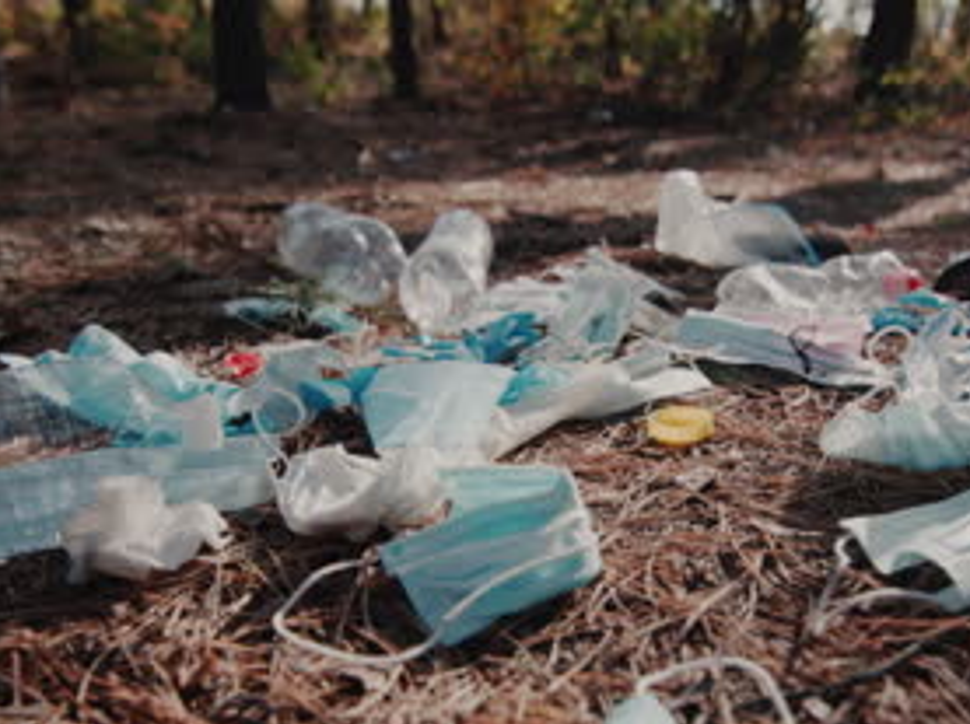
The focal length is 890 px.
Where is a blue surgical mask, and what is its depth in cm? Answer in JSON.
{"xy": [481, 557], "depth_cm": 42.1}
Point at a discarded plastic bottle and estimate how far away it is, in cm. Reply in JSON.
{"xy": [446, 274], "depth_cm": 86.8}
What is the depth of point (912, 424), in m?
0.509
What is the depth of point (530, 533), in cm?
42.4
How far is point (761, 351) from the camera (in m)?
0.672
